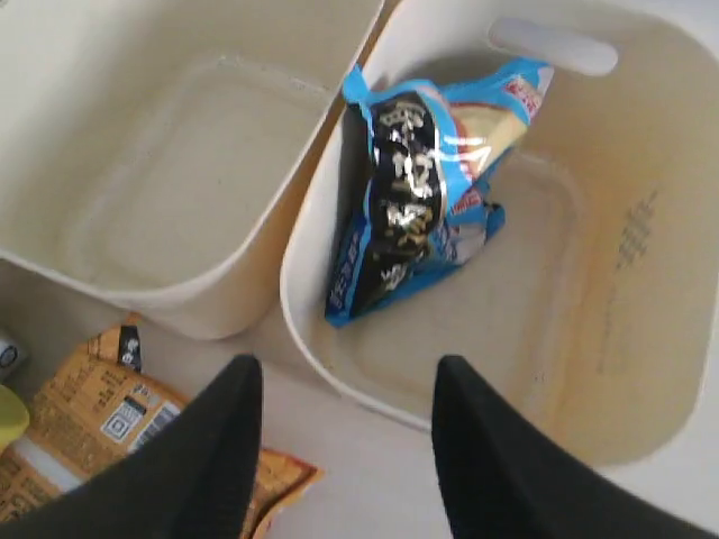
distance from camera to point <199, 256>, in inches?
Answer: Depth: 15.4 inches.
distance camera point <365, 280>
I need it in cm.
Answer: Approximately 31.3 centimetres.
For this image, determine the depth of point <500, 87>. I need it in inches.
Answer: Maybe 12.4 inches.
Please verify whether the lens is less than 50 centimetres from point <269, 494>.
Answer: yes
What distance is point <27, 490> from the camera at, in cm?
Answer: Close to 26.7 centimetres.
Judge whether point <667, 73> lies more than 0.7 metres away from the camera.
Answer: no
